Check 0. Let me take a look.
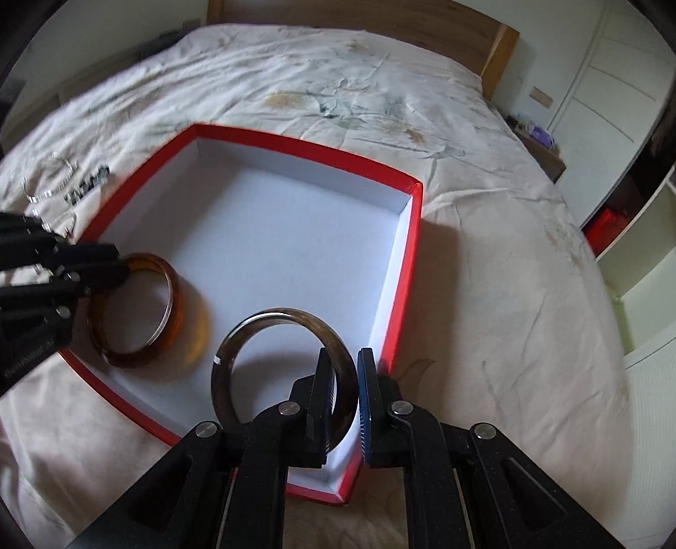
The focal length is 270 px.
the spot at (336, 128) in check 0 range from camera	11.6 inches
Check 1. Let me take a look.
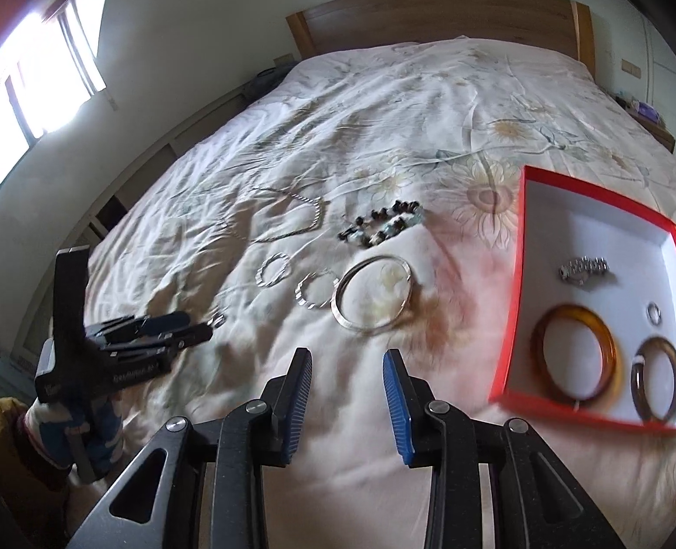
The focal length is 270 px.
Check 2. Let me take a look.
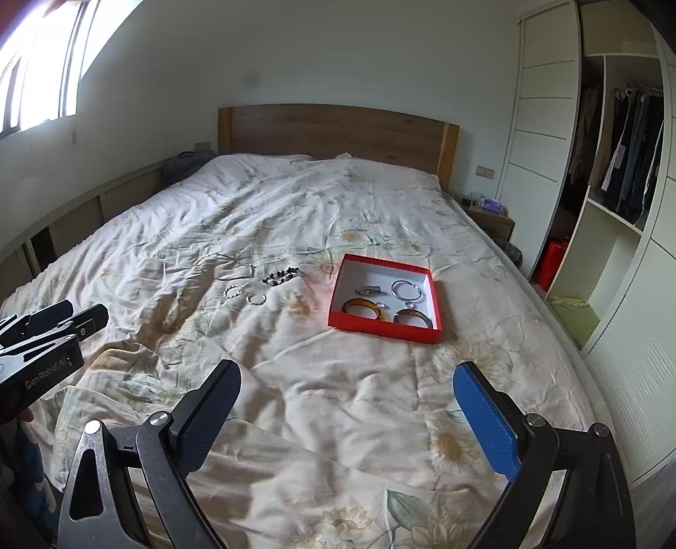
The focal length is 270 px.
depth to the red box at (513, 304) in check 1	5.4 inches
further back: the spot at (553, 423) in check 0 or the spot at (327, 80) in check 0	The spot at (327, 80) in check 0
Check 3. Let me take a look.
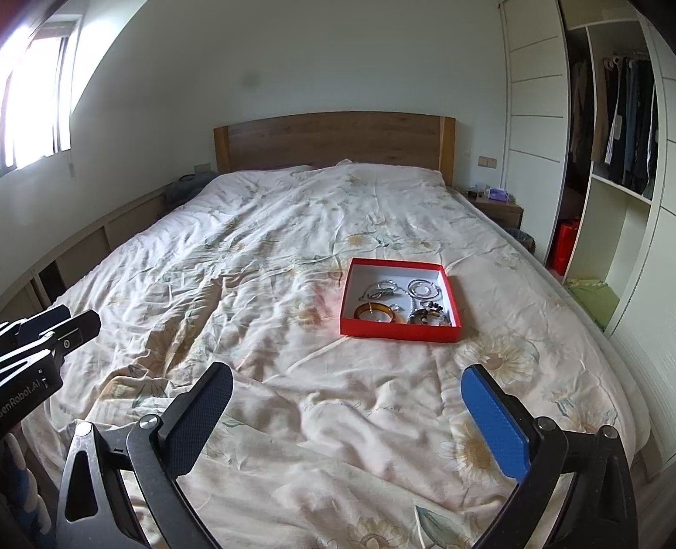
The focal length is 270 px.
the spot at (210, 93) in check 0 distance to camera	13.7 inches
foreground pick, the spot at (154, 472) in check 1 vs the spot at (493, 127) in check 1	The spot at (154, 472) in check 1
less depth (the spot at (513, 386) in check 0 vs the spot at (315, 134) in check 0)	The spot at (513, 386) in check 0
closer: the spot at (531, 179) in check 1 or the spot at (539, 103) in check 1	The spot at (531, 179) in check 1
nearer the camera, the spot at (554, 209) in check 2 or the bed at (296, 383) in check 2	The bed at (296, 383) in check 2
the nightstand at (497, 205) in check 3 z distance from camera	64.3 inches
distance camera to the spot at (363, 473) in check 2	9.5 inches
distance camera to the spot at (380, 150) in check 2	72.8 inches
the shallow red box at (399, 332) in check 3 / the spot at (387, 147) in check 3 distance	69.2 inches
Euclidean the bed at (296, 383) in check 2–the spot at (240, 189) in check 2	43.3 inches
